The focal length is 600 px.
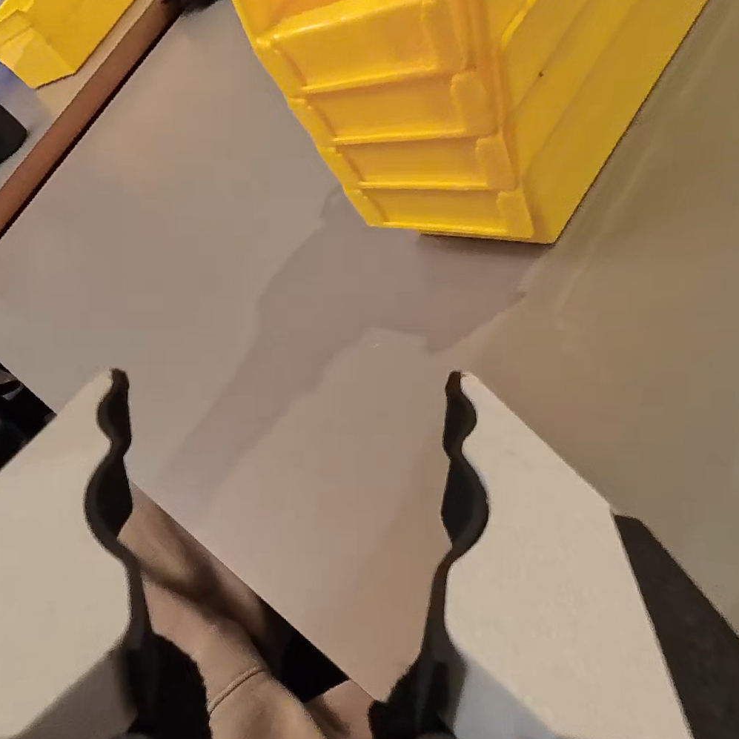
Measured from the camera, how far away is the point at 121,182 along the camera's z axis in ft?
2.070

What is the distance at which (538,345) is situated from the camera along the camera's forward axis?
26.7 centimetres

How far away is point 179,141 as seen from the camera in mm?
612

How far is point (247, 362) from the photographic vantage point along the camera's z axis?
0.357 m

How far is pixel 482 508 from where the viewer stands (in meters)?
0.093

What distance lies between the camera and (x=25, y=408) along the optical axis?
140.7cm

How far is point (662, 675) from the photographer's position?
0.068 metres

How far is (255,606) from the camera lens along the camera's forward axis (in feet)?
0.990
